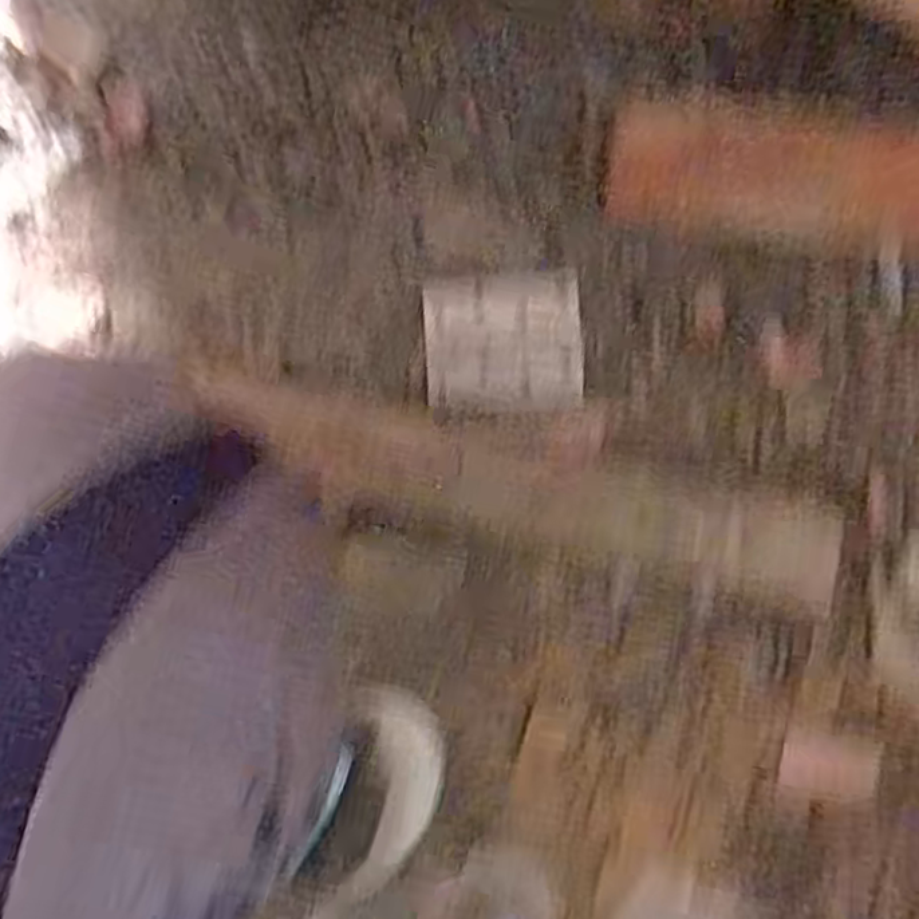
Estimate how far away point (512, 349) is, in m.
0.618
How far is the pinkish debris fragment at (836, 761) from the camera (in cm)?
59.5
